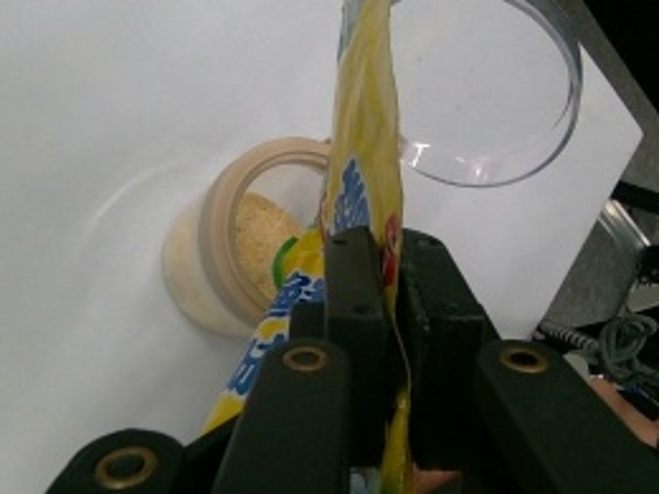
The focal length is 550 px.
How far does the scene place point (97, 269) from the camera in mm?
267

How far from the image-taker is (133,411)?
0.266 meters

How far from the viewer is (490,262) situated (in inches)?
15.10

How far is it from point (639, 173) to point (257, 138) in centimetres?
152.8

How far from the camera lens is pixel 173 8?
302 millimetres

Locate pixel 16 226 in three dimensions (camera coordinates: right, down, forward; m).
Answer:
(-0.145, -0.009, 0.253)

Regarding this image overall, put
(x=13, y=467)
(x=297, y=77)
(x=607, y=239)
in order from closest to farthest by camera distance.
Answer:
(x=13, y=467) < (x=297, y=77) < (x=607, y=239)

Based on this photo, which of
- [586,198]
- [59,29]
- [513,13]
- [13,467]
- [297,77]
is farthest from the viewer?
[586,198]

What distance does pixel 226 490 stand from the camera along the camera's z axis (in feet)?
0.174

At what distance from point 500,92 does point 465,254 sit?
18.4 cm

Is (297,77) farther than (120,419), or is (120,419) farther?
(297,77)

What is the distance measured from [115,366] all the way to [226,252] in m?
0.108

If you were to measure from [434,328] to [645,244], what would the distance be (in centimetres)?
164.8

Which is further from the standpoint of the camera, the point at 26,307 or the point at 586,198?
the point at 586,198

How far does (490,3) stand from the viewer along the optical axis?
16.7cm

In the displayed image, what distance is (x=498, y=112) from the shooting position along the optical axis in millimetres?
206

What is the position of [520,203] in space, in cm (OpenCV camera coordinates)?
(13.9, -3.1, 40.2)

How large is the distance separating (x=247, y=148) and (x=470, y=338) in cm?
24.9

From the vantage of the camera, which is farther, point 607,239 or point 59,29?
point 607,239

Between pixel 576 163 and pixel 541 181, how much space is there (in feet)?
0.146

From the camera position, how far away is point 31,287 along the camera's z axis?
0.253 m

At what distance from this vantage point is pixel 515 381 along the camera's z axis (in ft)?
0.229

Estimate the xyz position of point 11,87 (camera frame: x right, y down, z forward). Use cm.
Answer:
(-15.1, -7.6, 26.0)
